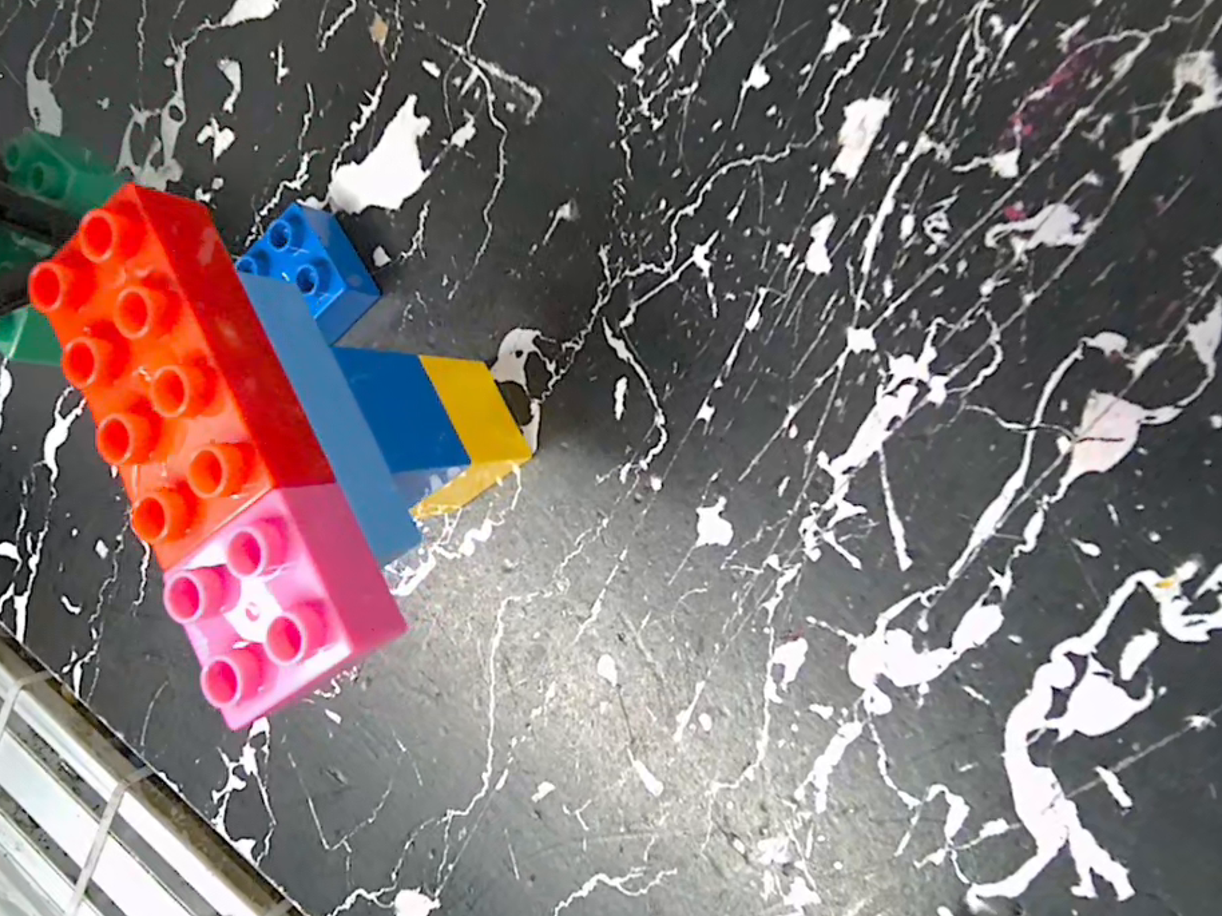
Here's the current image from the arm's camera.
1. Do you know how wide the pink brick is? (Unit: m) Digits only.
0.037
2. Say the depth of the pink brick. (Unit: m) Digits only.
0.161
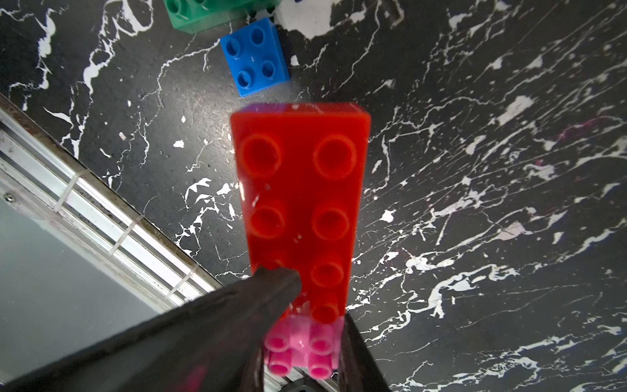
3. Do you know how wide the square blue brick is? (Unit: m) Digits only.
0.033
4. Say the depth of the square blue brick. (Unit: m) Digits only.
0.129
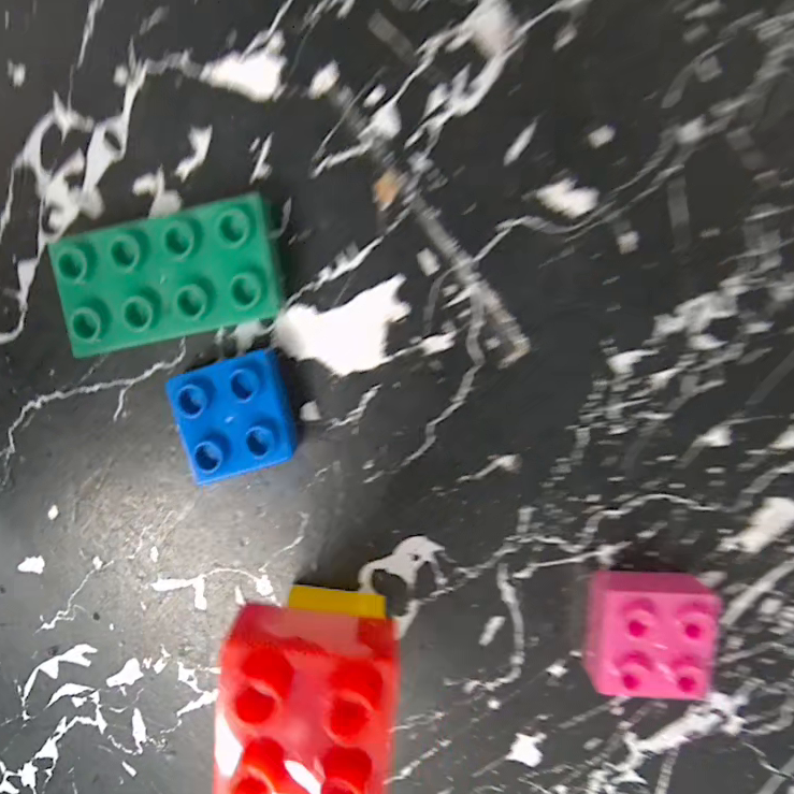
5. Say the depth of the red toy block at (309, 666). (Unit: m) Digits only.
0.123
